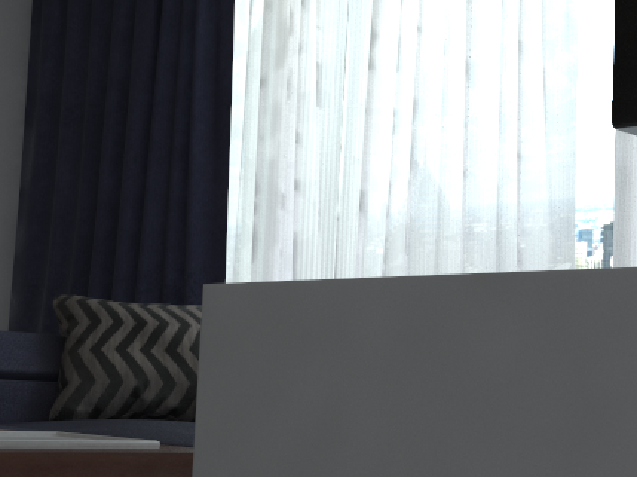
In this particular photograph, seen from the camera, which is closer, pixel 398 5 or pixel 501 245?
pixel 501 245

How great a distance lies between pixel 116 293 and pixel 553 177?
7.57ft

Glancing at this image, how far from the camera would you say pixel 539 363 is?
573 mm

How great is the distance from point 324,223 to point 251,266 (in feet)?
1.36

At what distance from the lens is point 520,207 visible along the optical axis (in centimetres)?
446

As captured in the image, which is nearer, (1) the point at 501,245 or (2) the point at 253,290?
(2) the point at 253,290

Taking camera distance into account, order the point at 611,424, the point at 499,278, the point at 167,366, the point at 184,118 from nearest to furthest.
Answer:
the point at 611,424, the point at 499,278, the point at 167,366, the point at 184,118

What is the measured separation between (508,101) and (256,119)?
1.36 meters

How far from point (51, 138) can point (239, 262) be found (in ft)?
5.11

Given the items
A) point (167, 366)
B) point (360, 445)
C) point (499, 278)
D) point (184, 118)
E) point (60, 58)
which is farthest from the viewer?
point (60, 58)

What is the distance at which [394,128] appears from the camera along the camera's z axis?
4.97 m

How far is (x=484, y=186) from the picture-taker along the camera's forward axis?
4658mm

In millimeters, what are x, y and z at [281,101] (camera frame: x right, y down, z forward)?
(-156, -574, 5499)

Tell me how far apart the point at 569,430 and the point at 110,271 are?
5.62 metres

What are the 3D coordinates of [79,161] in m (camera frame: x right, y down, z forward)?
(-1.16, -0.37, 6.36)

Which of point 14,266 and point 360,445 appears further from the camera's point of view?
point 14,266

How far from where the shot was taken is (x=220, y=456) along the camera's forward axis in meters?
0.72

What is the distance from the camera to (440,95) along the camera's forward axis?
4876mm

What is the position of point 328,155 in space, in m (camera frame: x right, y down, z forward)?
(0.04, -0.33, 5.24)

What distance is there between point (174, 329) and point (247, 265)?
109cm

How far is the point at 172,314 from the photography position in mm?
4527

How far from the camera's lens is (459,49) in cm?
483

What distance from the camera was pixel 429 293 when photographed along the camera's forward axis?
24.5 inches
